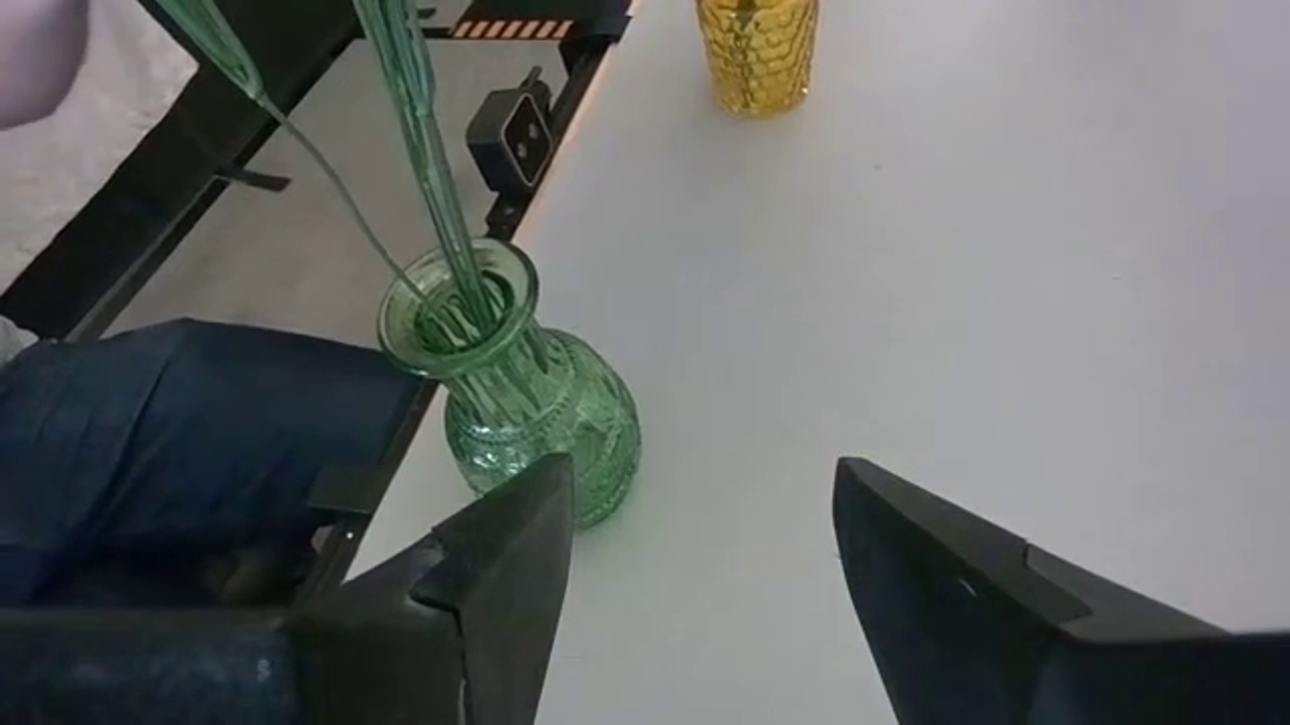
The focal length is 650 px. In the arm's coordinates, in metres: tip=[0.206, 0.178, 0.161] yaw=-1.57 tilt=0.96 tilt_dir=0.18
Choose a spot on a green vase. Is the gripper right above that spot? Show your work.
Green vase: at (539, 399)
Spot straight below the gripper: (785, 655)
Gap right in the picture ≈ -0.067 m
Gap up in the picture ≈ 0.067 m
Picture right, in the arm's axes = (cos(yaw), sin(yaw)) = (cos(-1.57), sin(-1.57)) = (0.001, -1.000)
Picture up, in the arm's axes = (-sin(yaw), cos(yaw)) = (1.000, 0.001)
Move = gap right · picture right + gap up · picture up = -0.067 · (0.001, -1.000) + 0.067 · (1.000, 0.001) = (0.067, 0.067) m
Goal = tip + move = (0.206, 0.178) + (0.067, 0.067) = (0.273, 0.245) m
Length of the move = √(0.067² + 0.067²) = 0.095 m
Lined up (within 0.02 m)? 0.095 ≥ 0.02, so no
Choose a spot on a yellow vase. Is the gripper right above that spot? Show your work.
Yellow vase: at (758, 31)
Spot straight below the gripper: (785, 655)
Gap right in the picture ≈ 0.025 m, after correcting for the viewing angle (in raw pixels, the point is left of the landing spot)
Gap up in the picture ≈ 0.318 m
Picture right, in the arm's axes = (cos(yaw), sin(yaw)) = (cos(-1.57), sin(-1.57)) = (0.001, -1.000)
Picture up, in the arm's axes = (-sin(yaw), cos(yaw)) = (1.000, 0.001)
Move = gap right · picture right + gap up · picture up = 0.025 · (0.001, -1.000) + 0.318 · (1.000, 0.001) = (0.318, -0.025) m
Goal = tip + move = (0.206, 0.178) + (0.318, -0.025) = (0.524, 0.153) m
Length of the move = √(0.318² + (-0.025)²) = 0.319 m
Lined up (within 0.02 m)? 0.319 ≥ 0.02, so no
